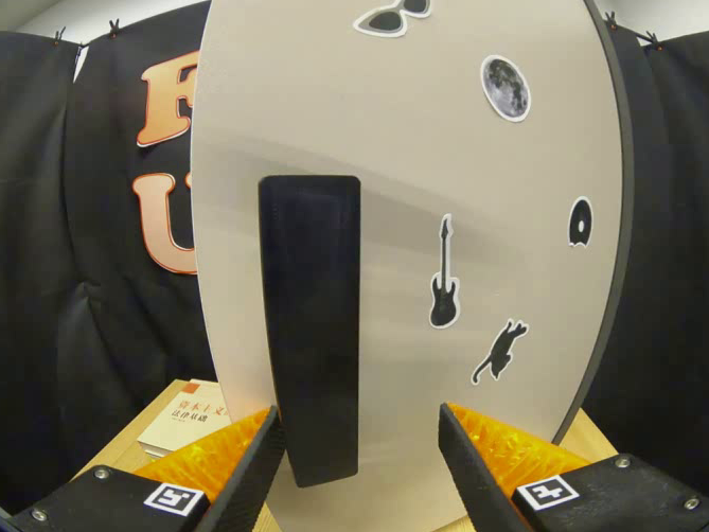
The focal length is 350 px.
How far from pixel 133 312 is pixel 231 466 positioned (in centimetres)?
85.0

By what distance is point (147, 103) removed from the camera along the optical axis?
677 millimetres

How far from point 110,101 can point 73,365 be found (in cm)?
84.0

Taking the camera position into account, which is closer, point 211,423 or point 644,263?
point 211,423

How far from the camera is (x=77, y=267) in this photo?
72.1 cm

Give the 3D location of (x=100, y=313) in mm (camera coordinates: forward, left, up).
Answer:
(746, 686, -144)

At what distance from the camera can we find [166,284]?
0.742m

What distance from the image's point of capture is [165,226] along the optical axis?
0.710 meters

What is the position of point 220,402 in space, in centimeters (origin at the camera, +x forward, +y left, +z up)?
(59.5, 26.1, -30.4)

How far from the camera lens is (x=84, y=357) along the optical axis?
704 millimetres

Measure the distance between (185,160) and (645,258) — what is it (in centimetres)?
117.2

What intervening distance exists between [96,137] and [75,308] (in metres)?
0.537

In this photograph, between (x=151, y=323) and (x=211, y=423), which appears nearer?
(x=211, y=423)

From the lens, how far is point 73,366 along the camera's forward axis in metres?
0.675

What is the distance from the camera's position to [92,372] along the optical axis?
28.20 inches

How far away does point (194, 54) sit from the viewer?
657 mm
